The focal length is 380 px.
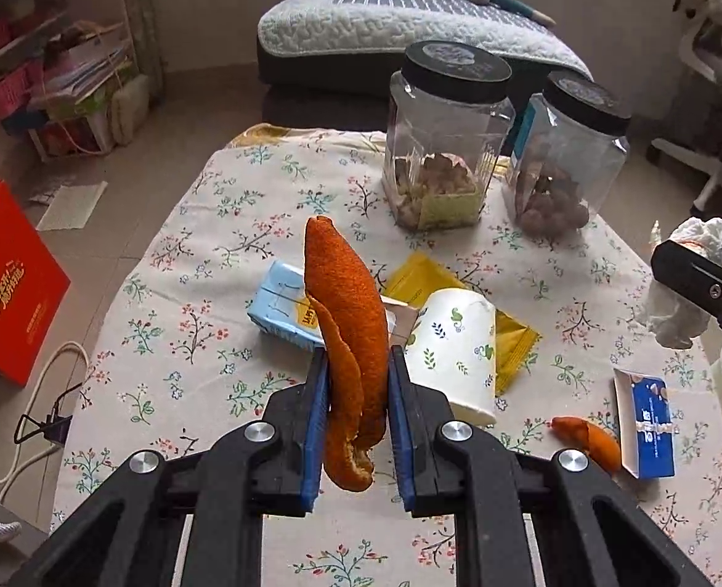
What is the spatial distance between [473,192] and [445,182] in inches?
1.37

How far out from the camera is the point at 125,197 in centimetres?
77.4

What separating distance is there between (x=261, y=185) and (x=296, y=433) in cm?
35.9

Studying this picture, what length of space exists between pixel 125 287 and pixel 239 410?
0.175m

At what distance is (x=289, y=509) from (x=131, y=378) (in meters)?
0.262

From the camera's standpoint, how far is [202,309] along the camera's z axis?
310 mm

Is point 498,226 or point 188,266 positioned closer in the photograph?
point 188,266

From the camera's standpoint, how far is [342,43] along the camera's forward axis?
48.7 centimetres

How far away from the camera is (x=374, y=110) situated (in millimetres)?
571

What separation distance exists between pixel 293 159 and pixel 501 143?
0.230m

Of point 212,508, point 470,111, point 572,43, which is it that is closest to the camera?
point 212,508

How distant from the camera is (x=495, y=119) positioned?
0.886 ft

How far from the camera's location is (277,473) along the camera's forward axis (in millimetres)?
72

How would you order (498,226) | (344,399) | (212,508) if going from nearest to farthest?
(212,508), (344,399), (498,226)

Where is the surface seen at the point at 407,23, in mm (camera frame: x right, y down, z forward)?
(72, -408, 469)

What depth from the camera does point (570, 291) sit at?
0.332 m

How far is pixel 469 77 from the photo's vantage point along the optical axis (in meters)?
0.240

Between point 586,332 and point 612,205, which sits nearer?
point 586,332

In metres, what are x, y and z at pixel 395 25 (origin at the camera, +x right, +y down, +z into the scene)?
(0.053, -0.402, 0.471)

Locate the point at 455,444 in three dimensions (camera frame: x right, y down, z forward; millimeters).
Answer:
(20, 32, 75)

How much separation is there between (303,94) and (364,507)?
61.2 cm

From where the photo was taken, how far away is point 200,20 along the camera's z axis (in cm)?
88.6
